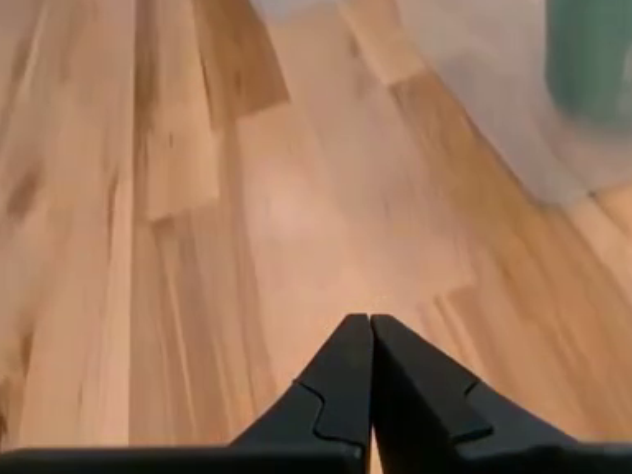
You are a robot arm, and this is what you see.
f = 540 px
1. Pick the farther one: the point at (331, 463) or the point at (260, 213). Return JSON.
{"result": "point at (260, 213)"}
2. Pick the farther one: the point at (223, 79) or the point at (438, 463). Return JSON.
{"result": "point at (223, 79)"}
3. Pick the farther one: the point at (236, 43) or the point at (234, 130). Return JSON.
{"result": "point at (236, 43)"}
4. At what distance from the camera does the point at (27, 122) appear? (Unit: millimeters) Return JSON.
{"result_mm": 341}
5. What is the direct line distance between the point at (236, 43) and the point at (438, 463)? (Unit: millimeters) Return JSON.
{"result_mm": 309}
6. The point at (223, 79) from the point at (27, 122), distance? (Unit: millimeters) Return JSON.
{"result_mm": 136}
